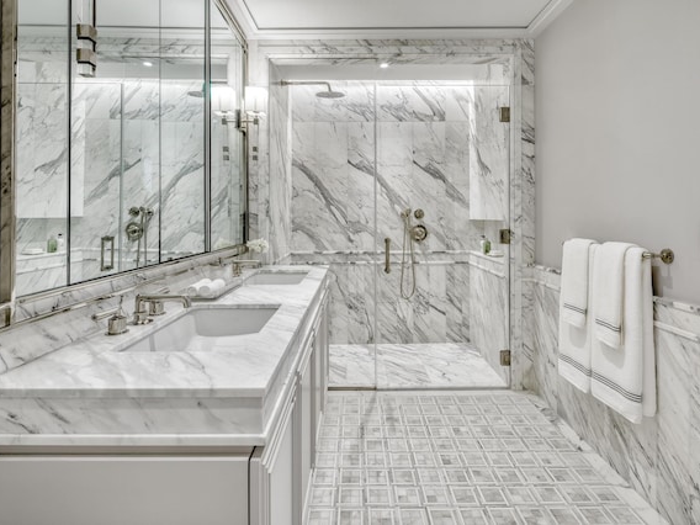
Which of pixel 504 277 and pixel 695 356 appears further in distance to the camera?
pixel 504 277

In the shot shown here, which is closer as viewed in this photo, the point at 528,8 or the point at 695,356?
the point at 695,356

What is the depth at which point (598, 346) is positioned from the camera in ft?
7.12

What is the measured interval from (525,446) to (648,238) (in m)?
1.25

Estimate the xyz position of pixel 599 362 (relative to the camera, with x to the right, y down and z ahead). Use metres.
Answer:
(1.11, 0.45, 2.16)

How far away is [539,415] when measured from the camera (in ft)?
9.86

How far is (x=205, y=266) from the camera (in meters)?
2.47

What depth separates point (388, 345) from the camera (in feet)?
13.9

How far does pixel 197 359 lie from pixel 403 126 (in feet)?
11.7

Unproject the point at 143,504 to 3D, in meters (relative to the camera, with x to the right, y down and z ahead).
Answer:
(-0.39, 0.45, 0.92)

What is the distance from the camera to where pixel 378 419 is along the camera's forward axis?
119 inches

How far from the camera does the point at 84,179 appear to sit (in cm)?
136

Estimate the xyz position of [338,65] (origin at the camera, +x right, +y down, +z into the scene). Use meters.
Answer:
(-0.08, -1.42, 3.54)

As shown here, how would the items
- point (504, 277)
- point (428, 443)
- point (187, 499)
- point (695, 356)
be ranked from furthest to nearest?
point (504, 277) → point (428, 443) → point (695, 356) → point (187, 499)

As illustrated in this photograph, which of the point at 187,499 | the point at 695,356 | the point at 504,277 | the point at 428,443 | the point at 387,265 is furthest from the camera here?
the point at 387,265

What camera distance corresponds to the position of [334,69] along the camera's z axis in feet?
11.9

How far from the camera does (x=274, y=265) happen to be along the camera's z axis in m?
3.58

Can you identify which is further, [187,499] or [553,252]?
[553,252]

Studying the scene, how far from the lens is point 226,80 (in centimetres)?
276

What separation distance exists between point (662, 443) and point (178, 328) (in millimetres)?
1899

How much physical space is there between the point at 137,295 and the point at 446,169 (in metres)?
3.12

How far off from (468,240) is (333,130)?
59.6 inches

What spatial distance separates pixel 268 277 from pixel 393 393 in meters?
1.27
